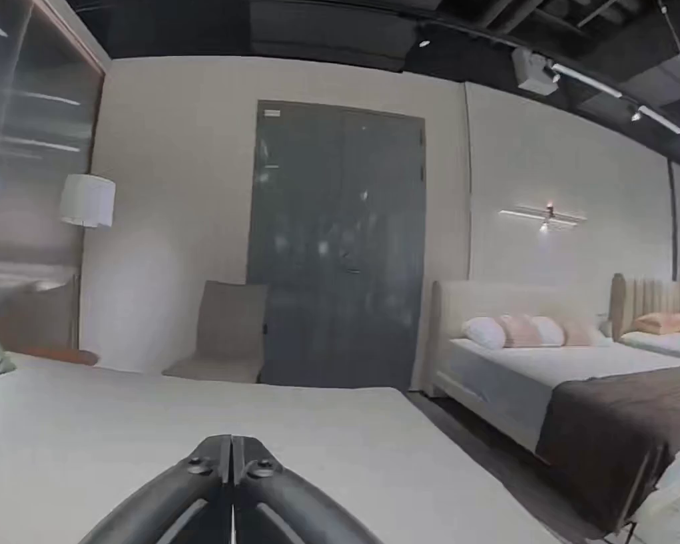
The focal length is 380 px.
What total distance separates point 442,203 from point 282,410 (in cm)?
257.8

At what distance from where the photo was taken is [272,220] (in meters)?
2.897

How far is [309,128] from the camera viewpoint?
9.729ft

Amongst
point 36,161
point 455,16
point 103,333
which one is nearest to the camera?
point 36,161

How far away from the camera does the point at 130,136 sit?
8.624 ft

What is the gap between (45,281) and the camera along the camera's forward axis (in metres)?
1.988

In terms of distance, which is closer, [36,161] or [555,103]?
[36,161]

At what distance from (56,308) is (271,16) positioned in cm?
268.2

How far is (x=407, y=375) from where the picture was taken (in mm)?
3176

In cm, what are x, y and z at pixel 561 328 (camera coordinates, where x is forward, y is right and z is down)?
(284.4, 186.5, 44.2)

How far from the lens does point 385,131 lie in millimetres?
3114

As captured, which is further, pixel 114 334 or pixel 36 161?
pixel 114 334

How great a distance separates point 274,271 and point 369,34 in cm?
203.3

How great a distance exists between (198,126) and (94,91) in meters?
0.984

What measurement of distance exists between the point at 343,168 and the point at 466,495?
105.57 inches

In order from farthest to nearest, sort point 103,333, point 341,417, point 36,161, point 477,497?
point 103,333, point 36,161, point 341,417, point 477,497

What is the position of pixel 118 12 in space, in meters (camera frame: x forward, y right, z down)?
(2.585, -1.914, -2.521)

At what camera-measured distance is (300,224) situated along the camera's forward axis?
9.676 feet

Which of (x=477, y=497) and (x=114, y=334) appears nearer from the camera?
(x=477, y=497)

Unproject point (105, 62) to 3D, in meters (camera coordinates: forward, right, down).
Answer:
(2.468, -1.886, -1.849)

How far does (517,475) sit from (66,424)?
1.981 metres

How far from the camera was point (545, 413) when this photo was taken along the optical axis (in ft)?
5.488

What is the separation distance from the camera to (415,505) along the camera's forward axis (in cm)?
64.9
